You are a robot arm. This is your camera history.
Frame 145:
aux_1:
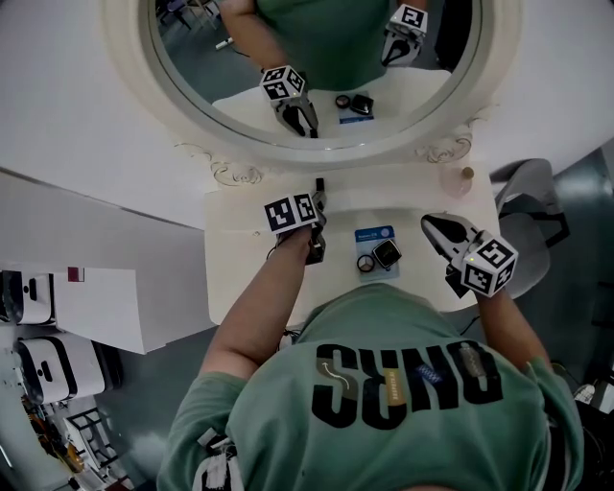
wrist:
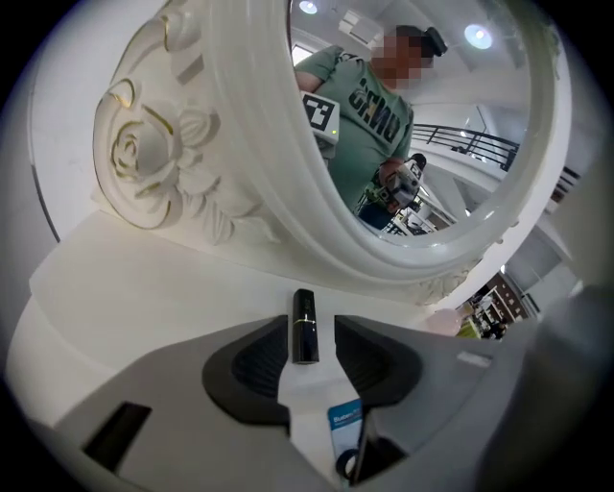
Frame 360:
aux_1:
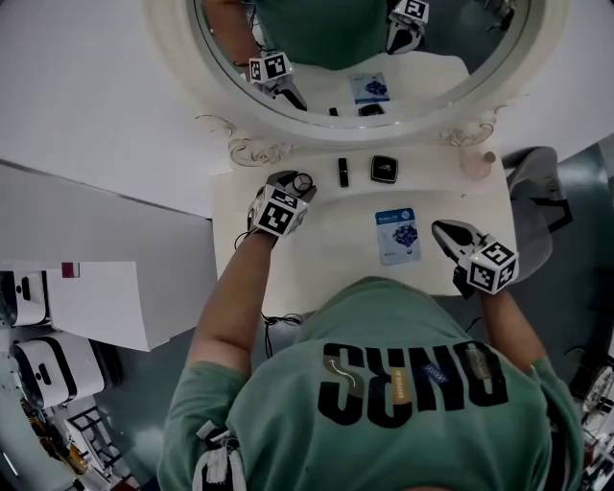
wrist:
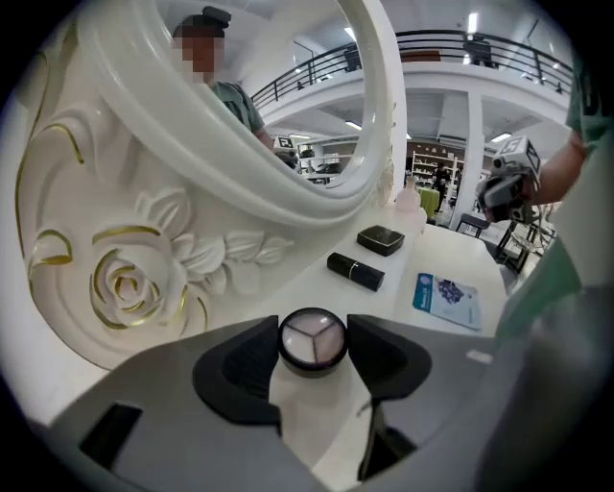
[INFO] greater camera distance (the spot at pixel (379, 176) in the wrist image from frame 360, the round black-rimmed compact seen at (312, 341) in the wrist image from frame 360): spot at pixel (379, 176) in the wrist image from frame 360
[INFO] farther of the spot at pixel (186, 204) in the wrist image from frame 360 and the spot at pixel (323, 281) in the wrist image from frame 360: spot at pixel (323, 281) in the wrist image from frame 360
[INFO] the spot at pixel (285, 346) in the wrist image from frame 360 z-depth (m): 0.08
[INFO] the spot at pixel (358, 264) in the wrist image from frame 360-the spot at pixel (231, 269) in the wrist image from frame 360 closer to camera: spot at pixel (231, 269) in the wrist image from frame 360
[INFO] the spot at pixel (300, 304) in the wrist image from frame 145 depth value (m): 0.14
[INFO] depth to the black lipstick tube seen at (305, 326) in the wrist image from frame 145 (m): 0.13
